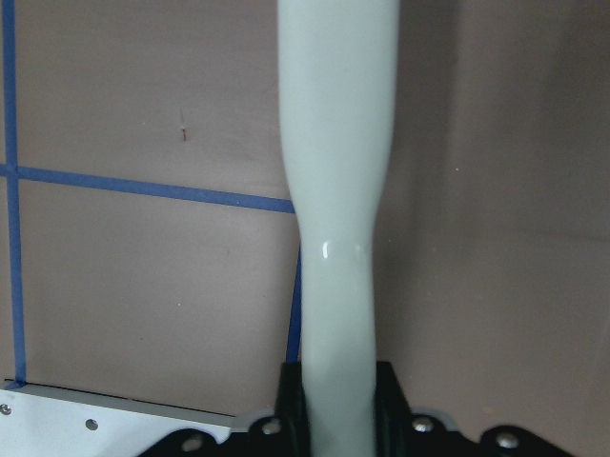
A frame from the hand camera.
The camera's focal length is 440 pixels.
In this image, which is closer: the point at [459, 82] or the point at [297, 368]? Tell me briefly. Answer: I'd say the point at [297, 368].
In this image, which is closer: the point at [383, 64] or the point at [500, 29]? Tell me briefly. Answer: I'd say the point at [383, 64].
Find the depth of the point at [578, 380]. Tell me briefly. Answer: Close to 0.350 m.
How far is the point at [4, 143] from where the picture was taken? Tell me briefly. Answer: I'd estimate 0.349 m.
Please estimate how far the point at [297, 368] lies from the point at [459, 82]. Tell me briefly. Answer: Somewhere around 0.247 m.
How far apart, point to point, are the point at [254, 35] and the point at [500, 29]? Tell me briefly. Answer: Best guess: 0.171 m.
